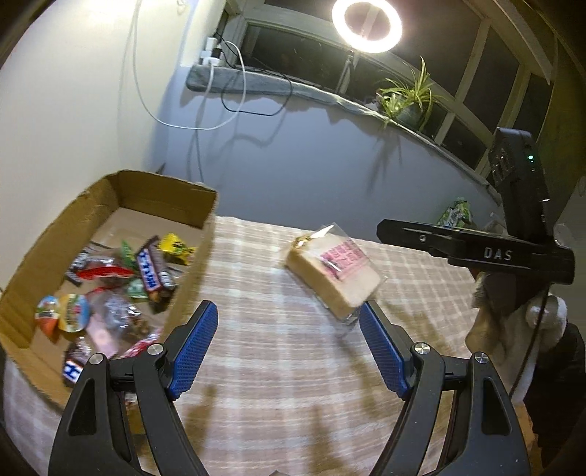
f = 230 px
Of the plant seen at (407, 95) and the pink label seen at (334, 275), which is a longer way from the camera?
The plant.
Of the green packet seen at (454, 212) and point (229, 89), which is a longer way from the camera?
The green packet seen at (454, 212).
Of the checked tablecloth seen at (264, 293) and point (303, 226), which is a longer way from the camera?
Point (303, 226).
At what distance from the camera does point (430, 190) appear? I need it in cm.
77.4 centimeters.
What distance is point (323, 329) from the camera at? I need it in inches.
9.1 inches.
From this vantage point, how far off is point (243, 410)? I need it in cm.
14.7 centimeters.
